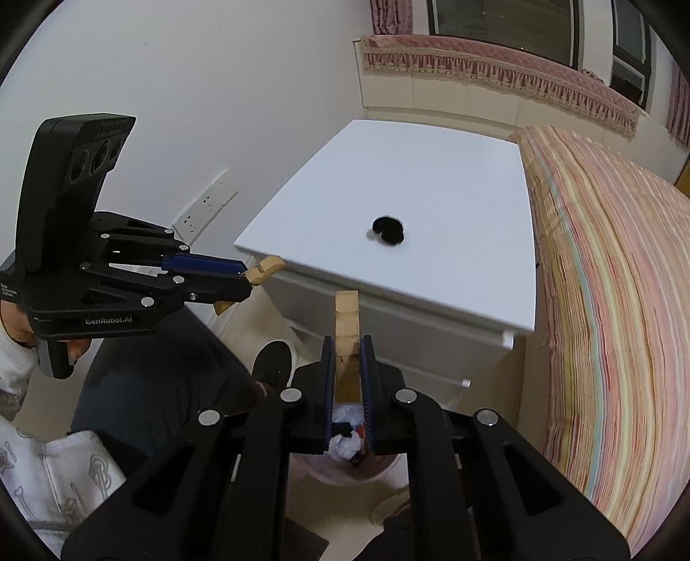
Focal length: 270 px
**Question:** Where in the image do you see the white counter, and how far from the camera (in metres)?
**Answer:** column 431, row 181, 0.330 m

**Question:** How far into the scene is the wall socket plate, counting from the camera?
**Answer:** The depth of the wall socket plate is 0.654 m.

